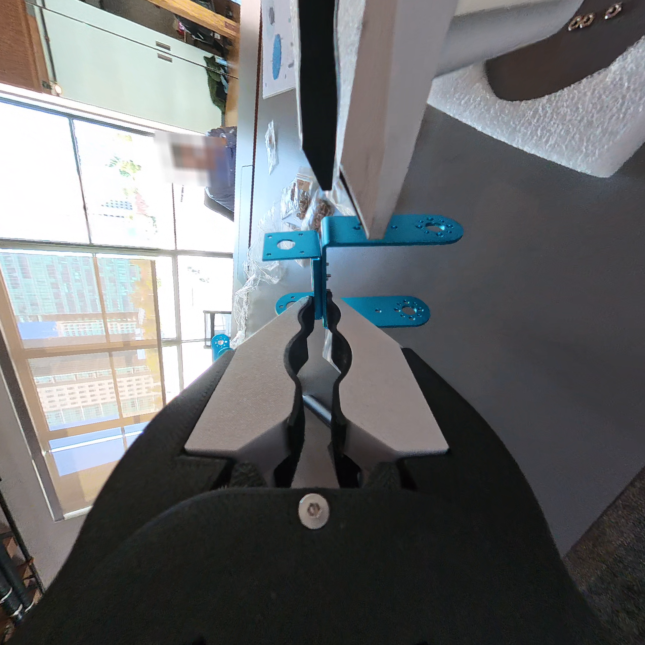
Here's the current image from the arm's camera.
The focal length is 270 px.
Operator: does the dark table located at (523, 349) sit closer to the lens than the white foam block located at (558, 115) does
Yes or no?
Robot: no
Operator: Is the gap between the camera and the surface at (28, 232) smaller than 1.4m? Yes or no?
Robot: no
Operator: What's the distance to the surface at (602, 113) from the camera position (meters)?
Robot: ~0.095m
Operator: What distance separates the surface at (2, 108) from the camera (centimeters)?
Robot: ~224.3cm
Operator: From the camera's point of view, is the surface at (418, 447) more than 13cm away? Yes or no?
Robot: no
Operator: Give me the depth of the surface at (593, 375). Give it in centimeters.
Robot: ~11.1cm
